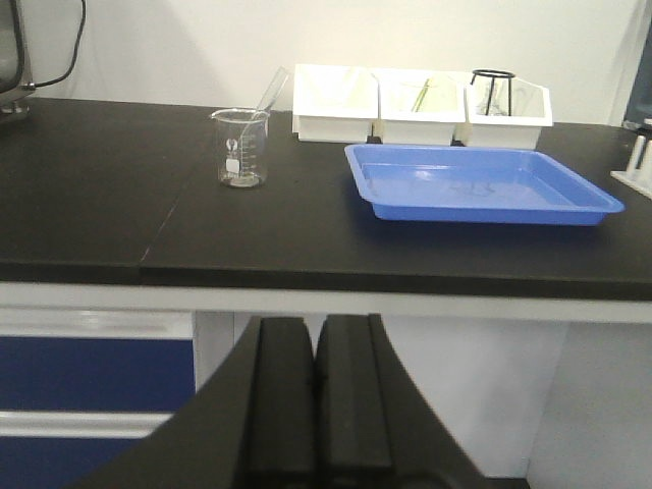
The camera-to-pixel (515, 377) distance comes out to 1055 millimetres.
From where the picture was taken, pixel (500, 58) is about 1148 millimetres away.
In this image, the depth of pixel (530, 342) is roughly 1018 millimetres.
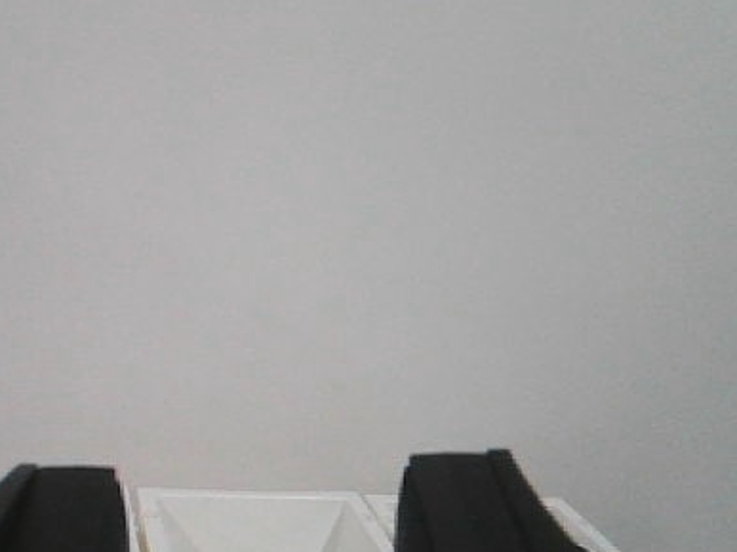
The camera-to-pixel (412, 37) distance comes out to 660 millimetres.
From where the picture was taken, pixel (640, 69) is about 723 millimetres away.
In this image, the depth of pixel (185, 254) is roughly 645 millimetres.
